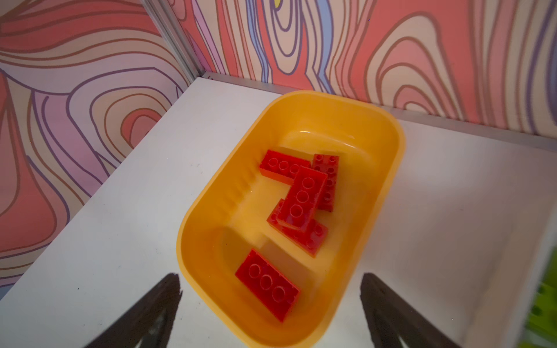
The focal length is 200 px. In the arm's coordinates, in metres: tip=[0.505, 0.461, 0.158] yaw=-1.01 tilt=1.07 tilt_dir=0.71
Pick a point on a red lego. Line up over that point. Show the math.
Red lego: pixel (265, 282)
Going straight down, the gripper lands at: (295, 297)
Gap right in the picture ≈ -0.030 m
Gap up in the picture ≈ 0.013 m
Picture right, in the arm's axes = (cos(yaw), sin(yaw)) = (cos(-1.01), sin(-1.01)) = (0.532, -0.847)
Picture up, in the arm's axes = (-sin(yaw), cos(yaw)) = (0.847, 0.532)
Move = gap right × picture right + gap up × picture up = -0.030 × (0.532, -0.847) + 0.013 × (0.847, 0.532) = (-0.005, 0.032) m
Target = tip + move = (0.505, 0.461) + (-0.005, 0.032) = (0.500, 0.493) m
Length of the move = √((-0.005)² + 0.032²) = 0.032 m
Lined up before moving (within 0.02 m)? 0.032 ≥ 0.02, so no
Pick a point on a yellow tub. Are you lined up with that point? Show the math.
Yellow tub: pixel (308, 123)
Going straight down, the gripper lands at: (295, 297)
Gap right in the picture ≈ 0.036 m
Gap up in the picture ≈ 0.202 m
Picture right, in the arm's axes = (cos(yaw), sin(yaw)) = (cos(-1.01), sin(-1.01)) = (0.532, -0.847)
Picture up, in the arm's axes = (-sin(yaw), cos(yaw)) = (0.847, 0.532)
Move = gap right × picture right + gap up × picture up = 0.036 × (0.532, -0.847) + 0.202 × (0.847, 0.532) = (0.190, 0.077) m
Target = tip + move = (0.505, 0.461) + (0.190, 0.077) = (0.695, 0.538) m
Length of the move = √(0.190² + 0.077²) = 0.205 m
Lined up (within 0.02 m)? 0.205 ≥ 0.02, so no
